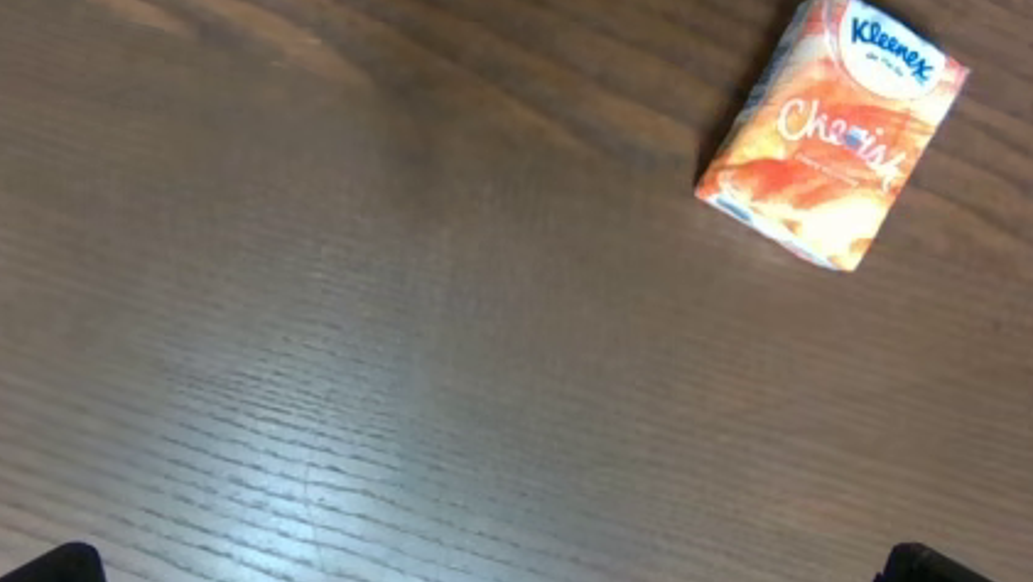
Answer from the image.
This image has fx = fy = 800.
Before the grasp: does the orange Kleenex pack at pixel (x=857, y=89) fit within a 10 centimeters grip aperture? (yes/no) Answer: Yes
